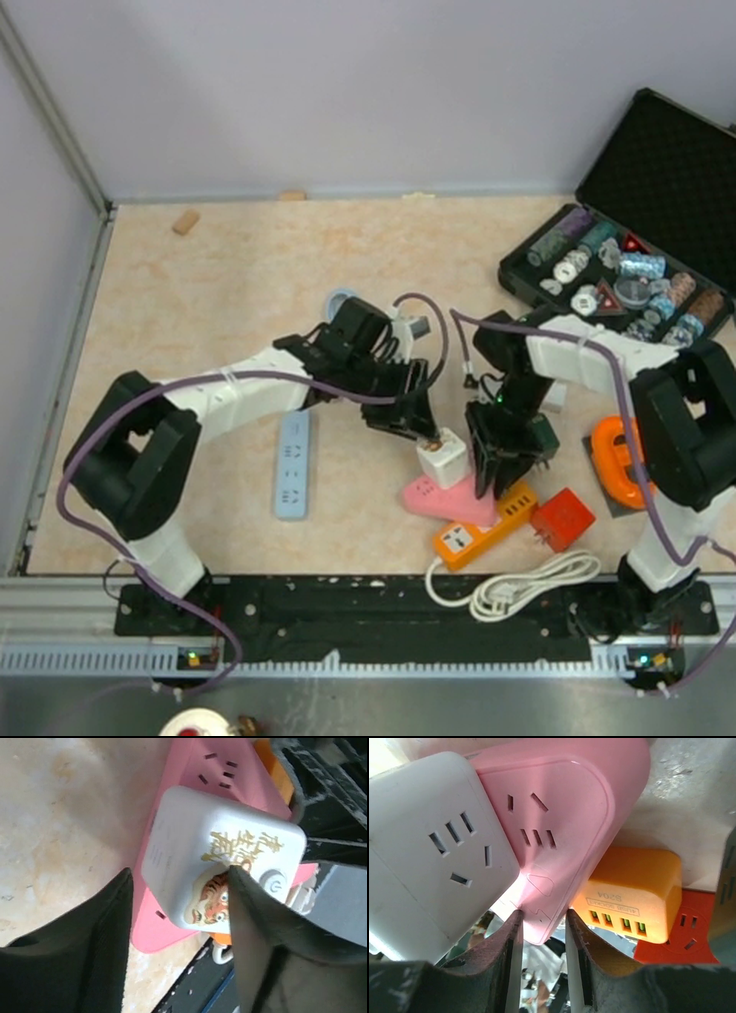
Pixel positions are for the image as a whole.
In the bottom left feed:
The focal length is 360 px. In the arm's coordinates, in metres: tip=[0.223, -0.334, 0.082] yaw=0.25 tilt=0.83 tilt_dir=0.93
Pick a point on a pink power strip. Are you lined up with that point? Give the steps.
Pink power strip: at (214, 738)
Where the gripper would land if lowered straight down: (181, 874)
Error right in the image ≈ 0.058 m
Error up in the image ≈ 0.047 m
Image right, in the arm's axes = (cos(yaw), sin(yaw)) = (cos(0.25), sin(0.25)) = (0.969, 0.247)
Image up, in the arm's axes = (-sin(yaw), cos(yaw)) = (-0.247, 0.969)
Move = error right · image right + error up · image up = 0.058 · (0.969, 0.247) + 0.047 · (-0.247, 0.969) = (0.045, 0.060) m
Goal = tip + move = (0.223, -0.334) + (0.045, 0.060) = (0.268, -0.274) m
Length of the move = √(0.045² + 0.060²) = 0.075 m
Lined up (within 0.02 m)? 0.075 ≥ 0.02, so no
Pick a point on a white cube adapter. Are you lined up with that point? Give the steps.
White cube adapter: at (214, 837)
Where the gripper would land if lowered straight down: (181, 874)
Error right in the image ≈ 0.011 m
Error up in the image ≈ 0.017 m
Image right, in the arm's axes = (cos(yaw), sin(yaw)) = (cos(0.25), sin(0.25)) = (0.969, 0.247)
Image up, in the arm's axes = (-sin(yaw), cos(yaw)) = (-0.247, 0.969)
Move = error right · image right + error up · image up = 0.011 · (0.969, 0.247) + 0.017 · (-0.247, 0.969) = (0.006, 0.019) m
Goal = tip + move = (0.223, -0.334) + (0.006, 0.019) = (0.229, -0.315) m
Length of the move = √(0.006² + 0.019²) = 0.01992 m
Lined up (within 0.02 m)? 0.01992 < 0.02, so yes
